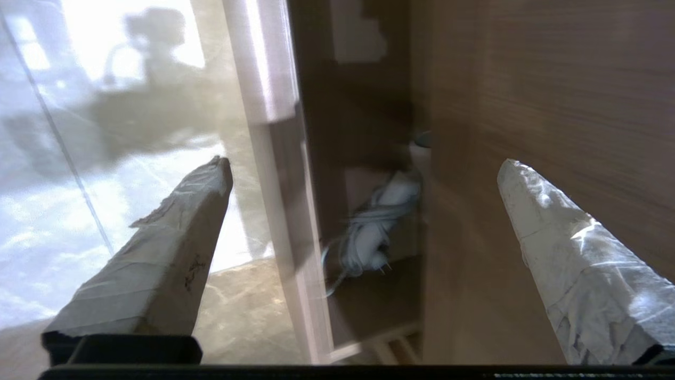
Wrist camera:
How far is point (210,40) to point (33,88), in inches?
Answer: about 10.8 inches
How far away from the viewer does point (53,285) sit, in inches?
Answer: about 26.7 inches
Give me the depth of point (91,151). Report lengths in inches.
Answer: about 22.9 inches
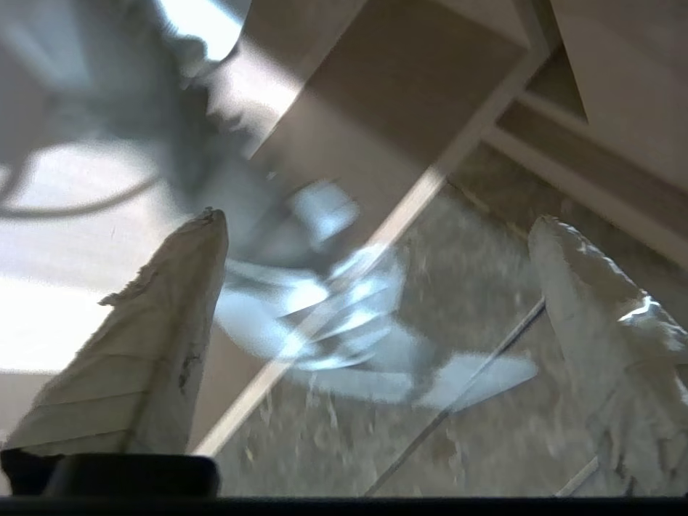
How far is point (503,397) to point (565,436), in inches?
Answer: about 1.7 inches
How far away from the viewer does point (638,194) sit, in inches?
Answer: about 9.0 inches
Give me the depth of point (339,434). Report lengths in inches.
Answer: about 15.1 inches
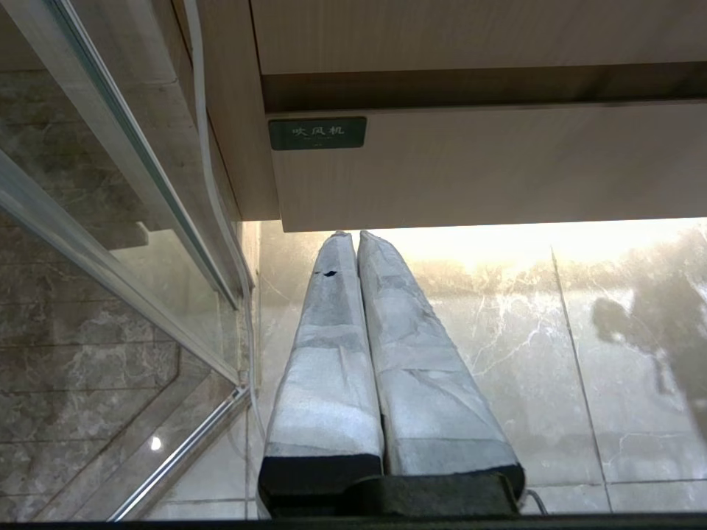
How far is point (471,118) to point (580,283), in inches?
Answer: about 18.0 inches
How far away from the viewer does point (3,249) sit, in inches?
Answer: about 29.1 inches
Give me the depth of the label at (318,132). Report lengths in inches.
Answer: about 18.6 inches
